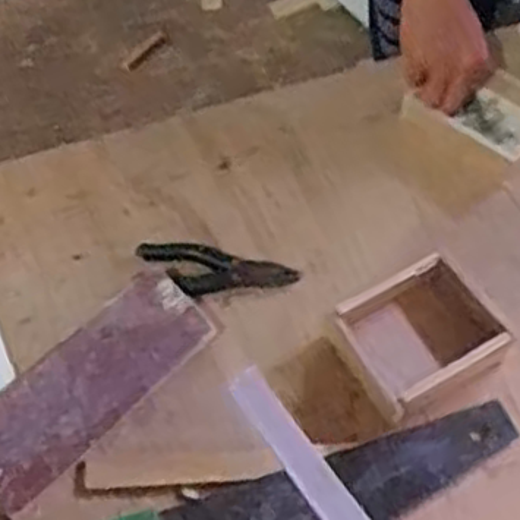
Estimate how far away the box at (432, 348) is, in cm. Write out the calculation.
Edge pixels: (355, 376), (489, 299)
Physical span ≈ 13.3 cm
Apparent span = √((489 - 355)² + (376 - 299)²) = 155 px
Focal length ≈ 930 px
Depth = focal length × physical span / apparent span = 930 × 13.3 / 155 = 79.8 cm
